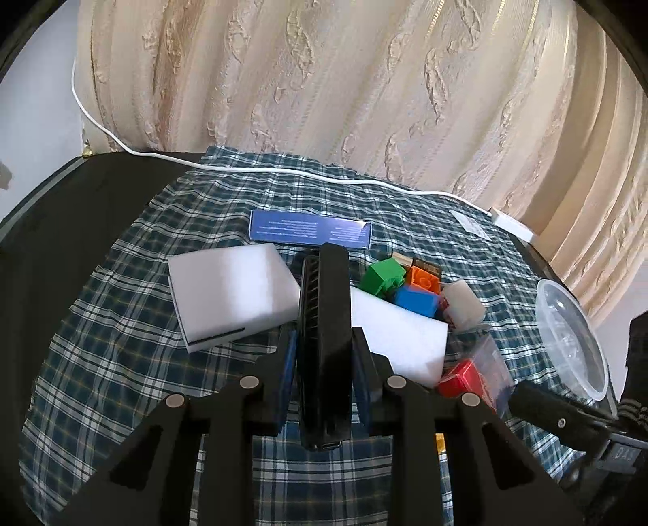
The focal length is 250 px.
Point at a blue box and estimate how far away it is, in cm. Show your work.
Location: (268, 225)
Opposite edges: (249, 224), (370, 234)
Apparent size = √((370 − 249)² + (234 − 224)²) = 121 px
Physical size ≈ 10.0 cm
Distance = focal length × physical size / apparent size = 250 × 10.0 / 121 = 20.7 cm
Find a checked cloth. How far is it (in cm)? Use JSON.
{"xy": [118, 355], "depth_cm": 11.9}
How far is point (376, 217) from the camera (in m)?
0.323
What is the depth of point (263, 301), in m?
0.156
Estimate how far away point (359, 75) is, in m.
0.300
